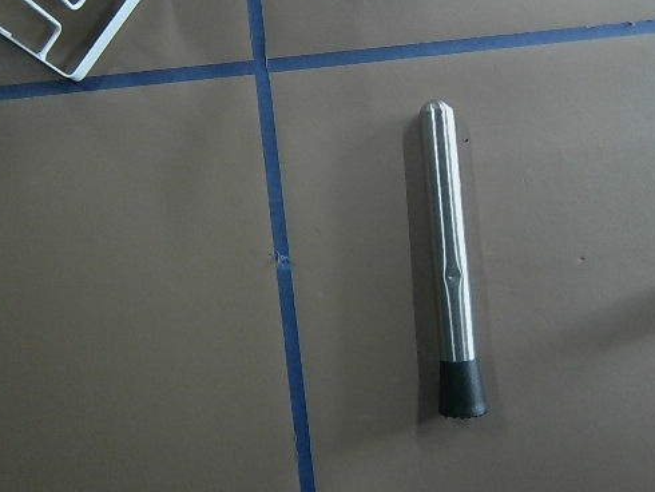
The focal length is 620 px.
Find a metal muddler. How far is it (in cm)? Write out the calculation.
Pixel: (463, 392)
Endpoints: (442, 102), (463, 417)
Size in pixels = sqrt((463 - 442)**2 + (417 - 102)**2) = 316 px
Real size ~ 20.5 cm
Depth = focal length * real size / size in pixels = 620 * 20.5 / 316 = 40.2 cm
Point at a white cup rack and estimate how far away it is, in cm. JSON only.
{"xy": [64, 30], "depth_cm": 42.0}
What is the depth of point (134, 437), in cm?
40.7
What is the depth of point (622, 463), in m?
0.427
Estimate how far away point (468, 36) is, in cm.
44.0
